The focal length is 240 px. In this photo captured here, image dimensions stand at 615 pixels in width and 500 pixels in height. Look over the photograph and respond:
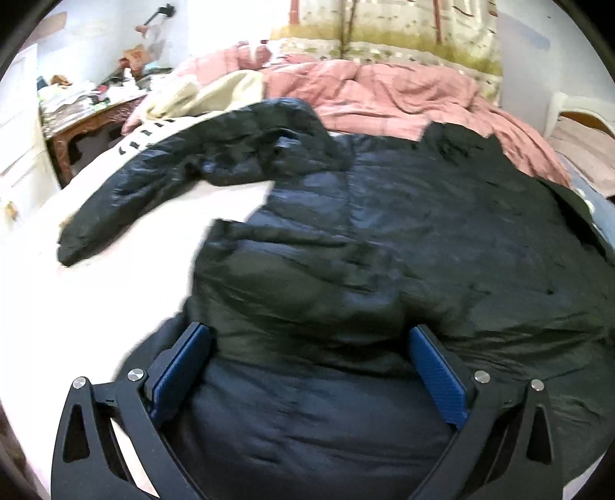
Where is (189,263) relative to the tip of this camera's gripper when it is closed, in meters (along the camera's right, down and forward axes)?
(-0.085, -0.030, 0.027)

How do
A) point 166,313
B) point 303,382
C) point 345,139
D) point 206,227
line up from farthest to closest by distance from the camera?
point 345,139 → point 206,227 → point 166,313 → point 303,382

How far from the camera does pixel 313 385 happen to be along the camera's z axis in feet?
0.299

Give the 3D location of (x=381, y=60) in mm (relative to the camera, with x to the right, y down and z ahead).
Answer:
(350, -908, 772)

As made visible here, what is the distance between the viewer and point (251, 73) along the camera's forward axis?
403 millimetres

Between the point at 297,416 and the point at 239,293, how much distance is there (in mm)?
65

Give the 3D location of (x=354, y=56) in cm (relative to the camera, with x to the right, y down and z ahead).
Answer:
(22.5, -93.4, 79.3)

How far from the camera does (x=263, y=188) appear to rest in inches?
9.55

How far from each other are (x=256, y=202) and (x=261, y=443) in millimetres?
198

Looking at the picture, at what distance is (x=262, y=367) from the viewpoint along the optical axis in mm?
97

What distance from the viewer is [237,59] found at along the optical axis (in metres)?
0.419

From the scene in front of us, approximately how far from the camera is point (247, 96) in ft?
1.392

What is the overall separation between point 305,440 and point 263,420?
0.73 inches

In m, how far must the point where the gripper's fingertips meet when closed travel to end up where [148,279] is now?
0.117

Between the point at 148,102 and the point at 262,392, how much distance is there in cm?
53.9

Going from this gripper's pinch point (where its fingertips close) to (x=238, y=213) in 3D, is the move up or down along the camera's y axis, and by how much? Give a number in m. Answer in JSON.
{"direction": "up", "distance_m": 0.074}

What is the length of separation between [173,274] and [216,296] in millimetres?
55

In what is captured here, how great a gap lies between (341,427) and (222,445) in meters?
0.046

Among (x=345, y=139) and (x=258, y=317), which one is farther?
(x=345, y=139)

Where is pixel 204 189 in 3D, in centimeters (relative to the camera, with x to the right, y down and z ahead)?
(-11.8, -7.7, 24.7)

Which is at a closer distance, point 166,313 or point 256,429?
point 256,429

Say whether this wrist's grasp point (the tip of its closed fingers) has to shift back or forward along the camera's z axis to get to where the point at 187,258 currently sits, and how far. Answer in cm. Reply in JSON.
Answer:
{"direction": "forward", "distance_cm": 3.0}

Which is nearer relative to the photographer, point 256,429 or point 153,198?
point 256,429

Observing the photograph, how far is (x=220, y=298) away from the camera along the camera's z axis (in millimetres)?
118

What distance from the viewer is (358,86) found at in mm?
461

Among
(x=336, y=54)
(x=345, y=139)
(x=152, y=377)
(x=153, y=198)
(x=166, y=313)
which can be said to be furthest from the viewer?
(x=336, y=54)

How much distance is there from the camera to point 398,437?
63 millimetres
